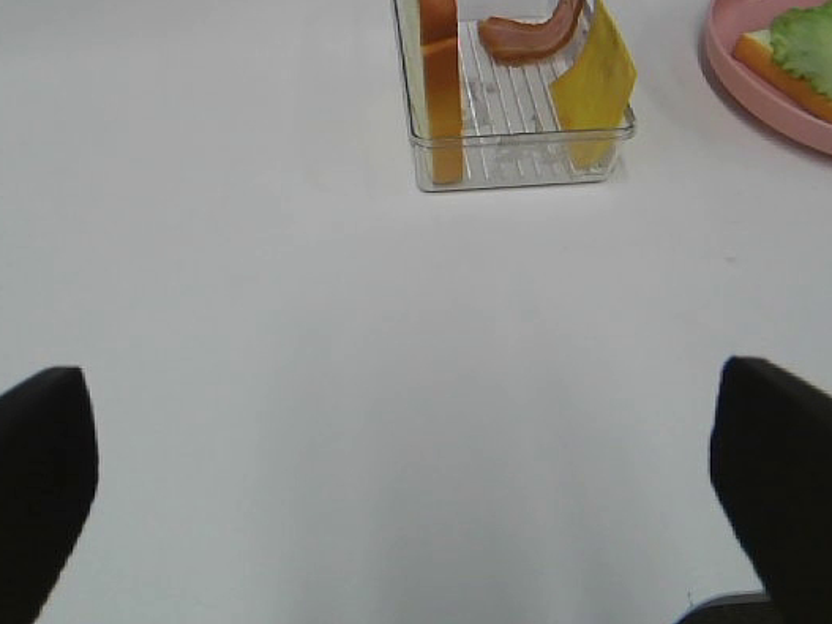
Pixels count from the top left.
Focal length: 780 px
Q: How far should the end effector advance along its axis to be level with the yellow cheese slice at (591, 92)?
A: It's 0.391 meters.
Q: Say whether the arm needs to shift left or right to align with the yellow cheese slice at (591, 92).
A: From what I can see, right.
